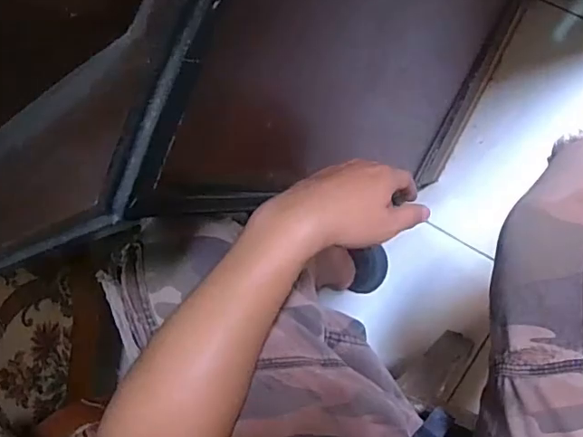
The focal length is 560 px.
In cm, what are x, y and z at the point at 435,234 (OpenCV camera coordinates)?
(23.2, 2.8, 88.2)

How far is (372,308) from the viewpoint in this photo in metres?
0.93

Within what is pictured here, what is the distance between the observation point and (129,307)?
456 millimetres

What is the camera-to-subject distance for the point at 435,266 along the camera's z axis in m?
0.89

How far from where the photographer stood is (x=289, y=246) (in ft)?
1.24

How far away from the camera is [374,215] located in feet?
1.34

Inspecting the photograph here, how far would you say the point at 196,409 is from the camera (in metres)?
0.37

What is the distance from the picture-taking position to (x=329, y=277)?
0.82 metres

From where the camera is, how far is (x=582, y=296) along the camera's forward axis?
0.30 metres

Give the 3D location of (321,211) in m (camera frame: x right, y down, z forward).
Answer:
(0.021, -0.005, 0.388)

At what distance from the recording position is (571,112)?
74.8 centimetres
